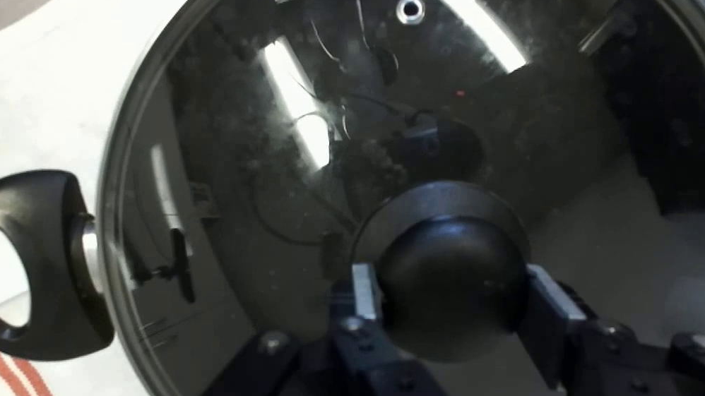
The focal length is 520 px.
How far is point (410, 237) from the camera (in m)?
0.156
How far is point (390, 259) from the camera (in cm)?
15.7
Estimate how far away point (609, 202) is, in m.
0.199
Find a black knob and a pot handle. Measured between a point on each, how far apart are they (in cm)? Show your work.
Black knob: pixel (454, 257), depth ≈ 15.2 cm
Pot handle: pixel (45, 325), depth ≈ 21.2 cm
Gap across the image ≈ 15.8 cm
Depth gap = 21.2 - 15.2 = 6.0 cm
Straight-line distance = sqrt(gap across the image^2 + depth gap^2) = sqrt(15.8^2 + 6.0^2) = 16.9 cm
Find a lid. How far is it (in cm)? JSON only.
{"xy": [567, 163], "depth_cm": 19.6}
